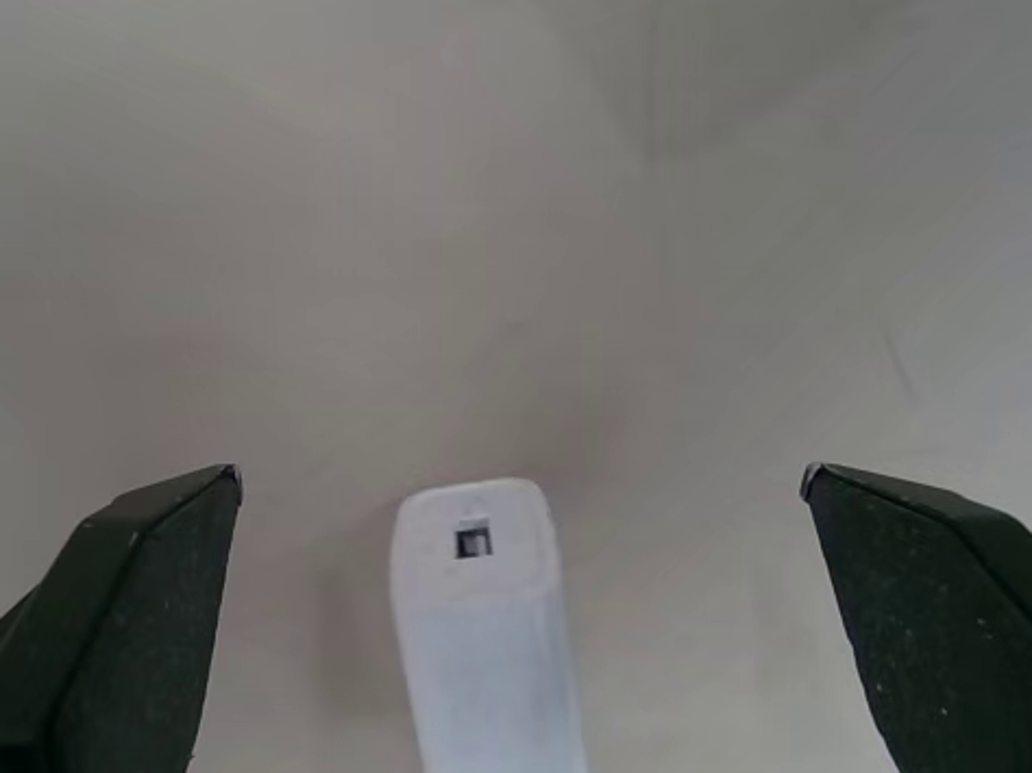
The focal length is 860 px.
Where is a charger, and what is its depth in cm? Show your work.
Pixel: (490, 673)
Edge pixels: (410, 695), (574, 673)
Span in the image = sqrt((574 - 410)^2 + (695 - 673)^2) = 165 px
Actual span ≈ 2.2 cm
Distance = focal length * actual span / span in the image = 860 * 2.2 / 165 = 11.5 cm
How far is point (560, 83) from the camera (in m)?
0.12
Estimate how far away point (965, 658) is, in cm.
7.3
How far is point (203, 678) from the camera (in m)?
0.09
